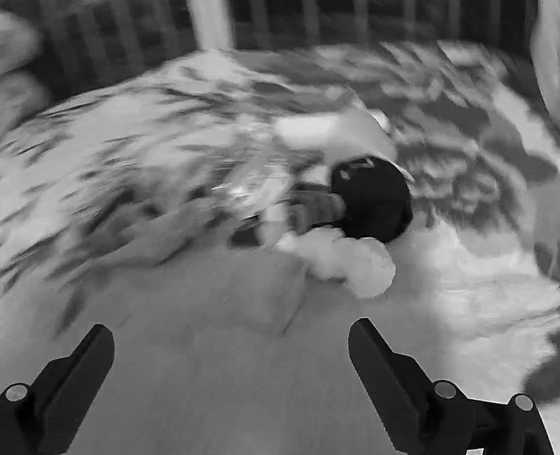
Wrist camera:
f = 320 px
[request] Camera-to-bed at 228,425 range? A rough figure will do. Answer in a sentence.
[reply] The bed at 228,425 has a depth from the camera of 13 cm.
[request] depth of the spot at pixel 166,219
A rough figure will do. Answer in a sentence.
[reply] The depth at the spot at pixel 166,219 is 23 cm.
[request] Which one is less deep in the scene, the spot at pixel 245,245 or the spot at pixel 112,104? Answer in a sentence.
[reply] Between the spot at pixel 245,245 and the spot at pixel 112,104, the one that comes first in depth is the spot at pixel 245,245.
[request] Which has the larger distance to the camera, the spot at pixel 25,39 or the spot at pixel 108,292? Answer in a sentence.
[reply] Of the two, the spot at pixel 25,39 and the spot at pixel 108,292, the farther is the spot at pixel 25,39.
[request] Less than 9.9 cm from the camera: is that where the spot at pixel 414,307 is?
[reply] nope
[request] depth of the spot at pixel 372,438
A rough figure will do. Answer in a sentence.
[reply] The photo places the spot at pixel 372,438 at a depth of 12 cm.
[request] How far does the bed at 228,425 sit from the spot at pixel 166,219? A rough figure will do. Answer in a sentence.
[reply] The distance from the spot at pixel 166,219 to the bed at 228,425 is 15 cm.
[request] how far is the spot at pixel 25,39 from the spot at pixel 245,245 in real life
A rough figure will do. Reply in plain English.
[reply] Straight-line distance, the spot at pixel 245,245 to the spot at pixel 25,39: 72 cm.
